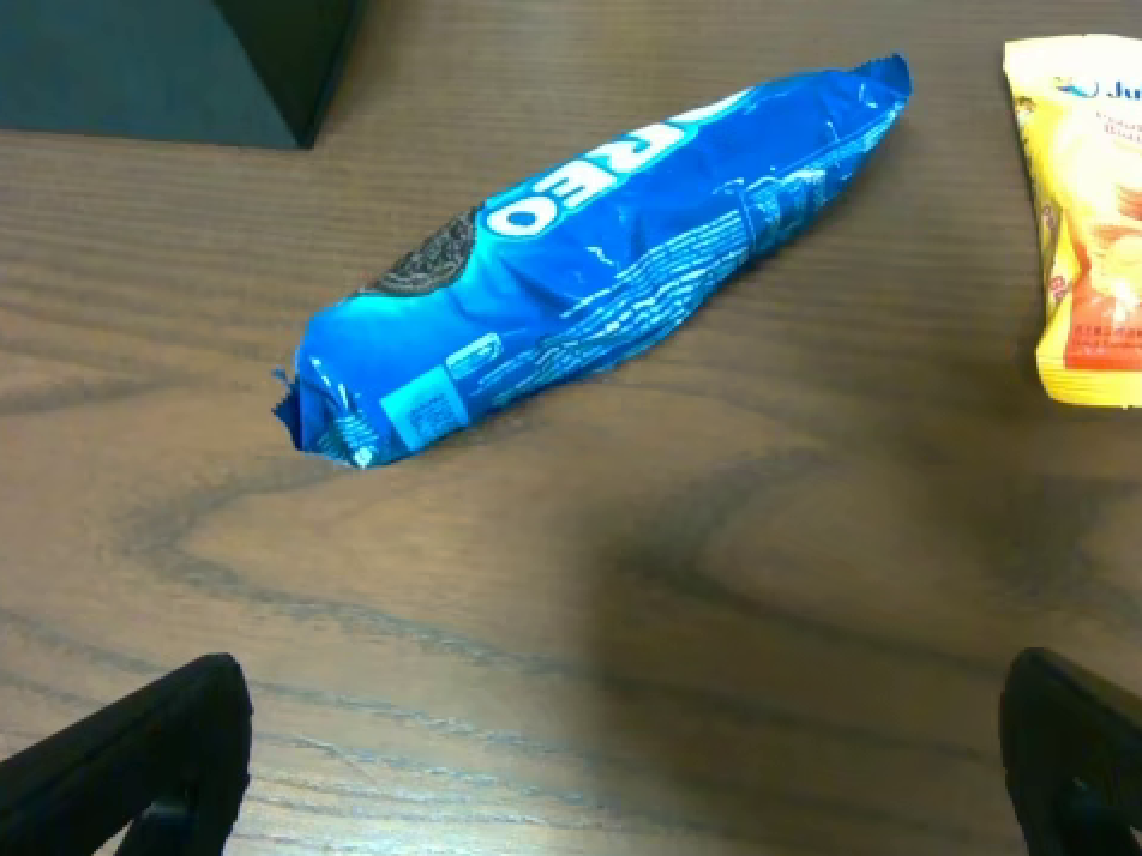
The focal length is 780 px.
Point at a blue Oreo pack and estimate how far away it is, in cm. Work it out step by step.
Location: (600, 252)
Edges: (277, 410), (898, 118)
Size in pixels = √((898 - 277)² + (410 - 118)²) = 686 px
Real size ≈ 17.2 cm
Depth = focal length × real size / size in pixels = 780 × 17.2 / 686 = 19.6 cm
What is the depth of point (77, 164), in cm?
26.1
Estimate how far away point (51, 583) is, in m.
0.206
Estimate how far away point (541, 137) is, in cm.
25.5
